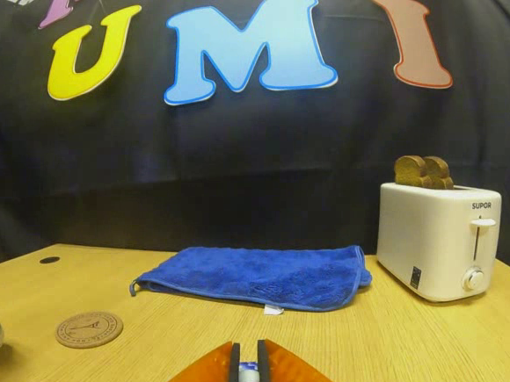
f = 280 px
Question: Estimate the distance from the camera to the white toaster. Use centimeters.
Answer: Its depth is about 27.7 centimetres.

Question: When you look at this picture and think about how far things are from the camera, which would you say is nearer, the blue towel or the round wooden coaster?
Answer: the round wooden coaster

